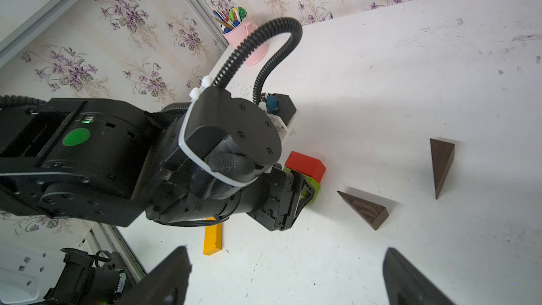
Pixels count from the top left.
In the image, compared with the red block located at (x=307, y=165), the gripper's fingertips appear lower.
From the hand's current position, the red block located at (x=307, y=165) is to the right.
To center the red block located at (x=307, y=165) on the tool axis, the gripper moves 1.6 inches to the right and 4.1 inches down.
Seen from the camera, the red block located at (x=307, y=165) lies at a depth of 13.7 inches.
